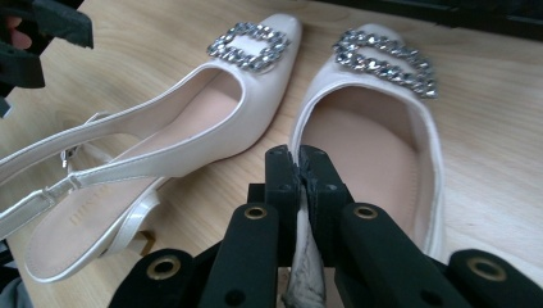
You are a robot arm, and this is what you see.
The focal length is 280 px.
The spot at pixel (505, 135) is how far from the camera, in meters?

0.150

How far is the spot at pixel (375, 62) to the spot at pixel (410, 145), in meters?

0.048

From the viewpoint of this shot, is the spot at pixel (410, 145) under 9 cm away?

No.

